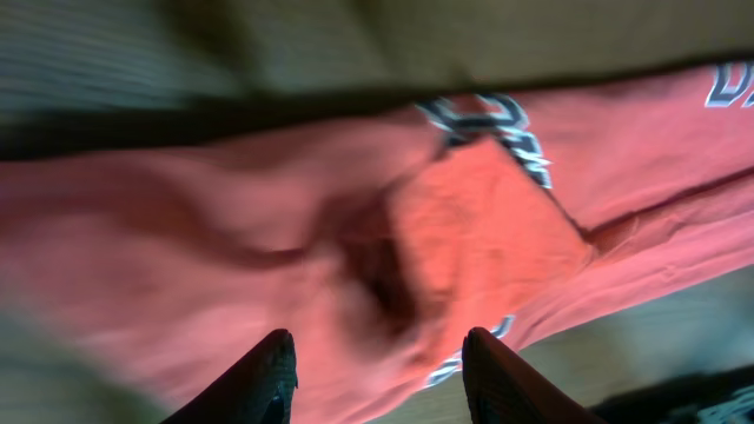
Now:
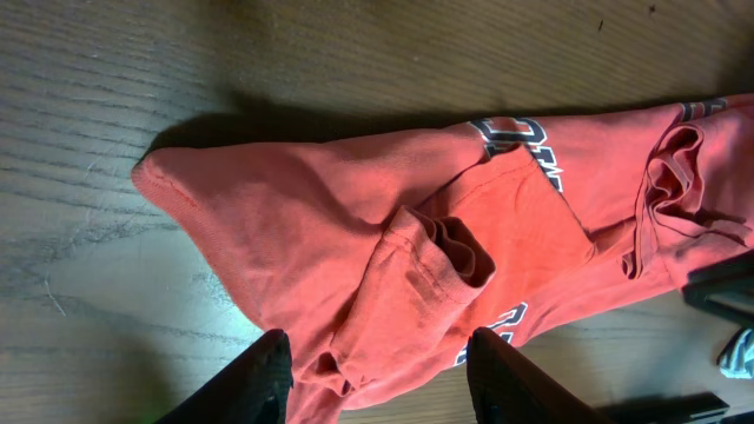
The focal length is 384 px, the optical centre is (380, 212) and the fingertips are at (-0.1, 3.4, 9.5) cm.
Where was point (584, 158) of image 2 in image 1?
[579, 143]
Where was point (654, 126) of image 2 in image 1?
[674, 97]
